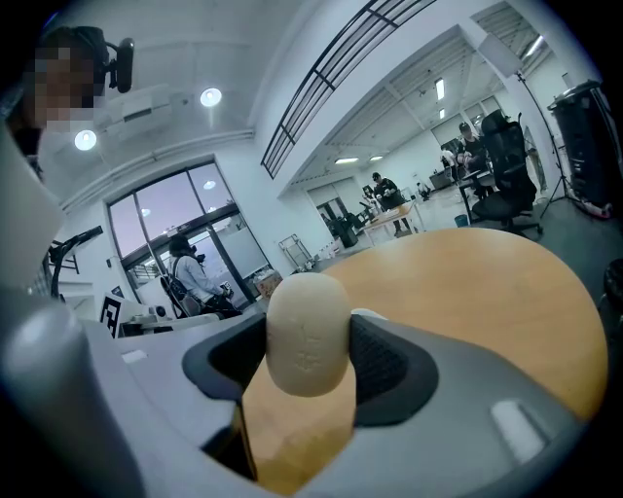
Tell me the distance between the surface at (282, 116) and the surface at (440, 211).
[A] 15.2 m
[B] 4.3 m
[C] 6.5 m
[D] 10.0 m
[B]
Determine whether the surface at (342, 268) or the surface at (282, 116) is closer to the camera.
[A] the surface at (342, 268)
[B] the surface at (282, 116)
[A]
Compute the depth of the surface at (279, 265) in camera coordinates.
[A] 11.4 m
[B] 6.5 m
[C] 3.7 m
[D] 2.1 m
[C]
